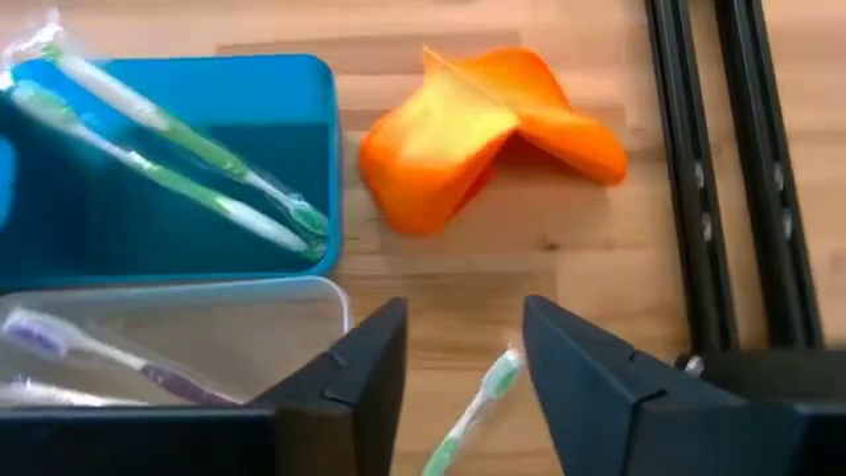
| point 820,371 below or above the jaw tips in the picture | Below. |
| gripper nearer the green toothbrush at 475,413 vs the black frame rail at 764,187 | The green toothbrush. |
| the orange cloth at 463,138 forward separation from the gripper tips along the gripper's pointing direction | 0.14 metres. |
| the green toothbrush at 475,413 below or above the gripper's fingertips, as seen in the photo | Below. |
